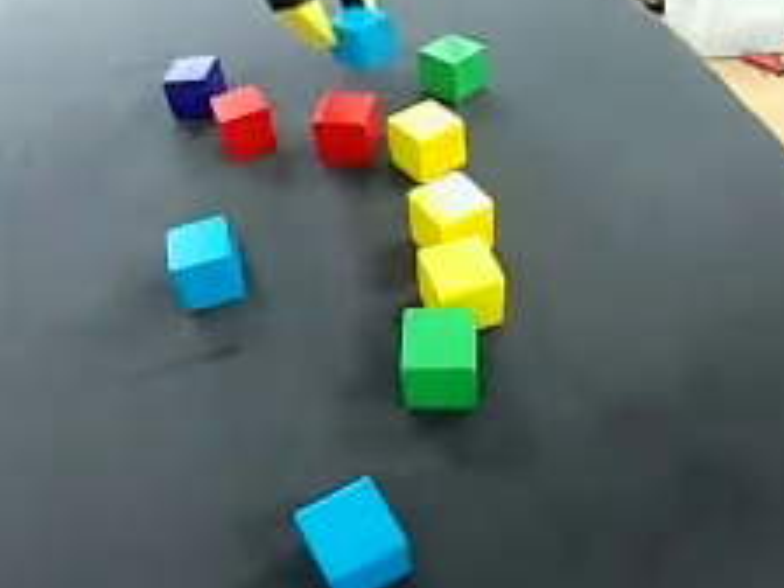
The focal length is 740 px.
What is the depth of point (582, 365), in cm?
30.6
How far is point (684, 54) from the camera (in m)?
0.433
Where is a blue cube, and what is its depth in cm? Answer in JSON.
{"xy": [351, 530], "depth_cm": 25.0}
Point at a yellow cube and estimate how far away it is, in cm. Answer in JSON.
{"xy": [460, 274], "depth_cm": 30.7}
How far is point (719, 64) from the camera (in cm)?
167.1
